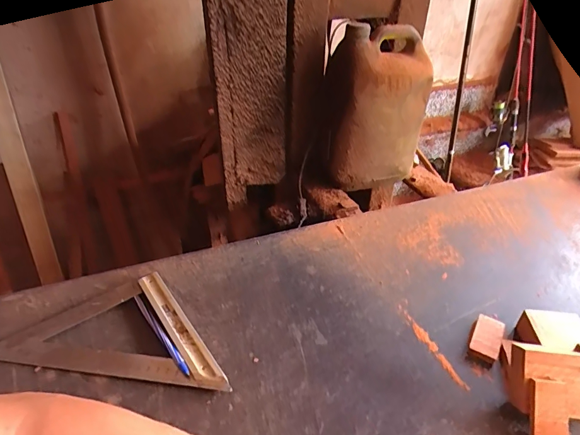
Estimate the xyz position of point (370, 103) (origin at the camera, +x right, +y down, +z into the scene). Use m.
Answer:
(0.139, -0.198, 0.679)

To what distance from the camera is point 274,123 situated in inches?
29.59

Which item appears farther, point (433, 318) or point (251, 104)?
point (251, 104)

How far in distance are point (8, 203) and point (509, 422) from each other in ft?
4.062

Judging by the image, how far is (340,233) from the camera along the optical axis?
0.578m

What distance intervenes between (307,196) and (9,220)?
35.71 inches

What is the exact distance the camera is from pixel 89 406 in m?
0.292

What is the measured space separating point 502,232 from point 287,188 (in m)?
0.412

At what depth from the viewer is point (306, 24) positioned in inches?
27.63

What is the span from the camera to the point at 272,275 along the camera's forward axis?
50.8 centimetres

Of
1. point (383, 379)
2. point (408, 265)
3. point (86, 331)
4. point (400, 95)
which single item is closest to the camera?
point (383, 379)

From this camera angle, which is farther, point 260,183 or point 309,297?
point 260,183

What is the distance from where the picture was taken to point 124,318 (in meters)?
0.441

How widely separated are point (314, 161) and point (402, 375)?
48.7 cm

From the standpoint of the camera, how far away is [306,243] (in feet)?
1.831

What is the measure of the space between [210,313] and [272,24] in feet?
1.587

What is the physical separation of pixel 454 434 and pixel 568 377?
0.112 m

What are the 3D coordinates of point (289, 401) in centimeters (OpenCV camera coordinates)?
(-0.1, 17.2, 36.7)

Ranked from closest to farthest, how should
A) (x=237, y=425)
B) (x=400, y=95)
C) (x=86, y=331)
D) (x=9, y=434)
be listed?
(x=9, y=434), (x=237, y=425), (x=86, y=331), (x=400, y=95)

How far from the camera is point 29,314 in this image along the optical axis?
43.9 cm

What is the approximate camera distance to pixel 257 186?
0.795m

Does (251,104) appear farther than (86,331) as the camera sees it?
Yes

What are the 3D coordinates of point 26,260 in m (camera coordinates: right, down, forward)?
(-0.779, 0.126, 1.162)
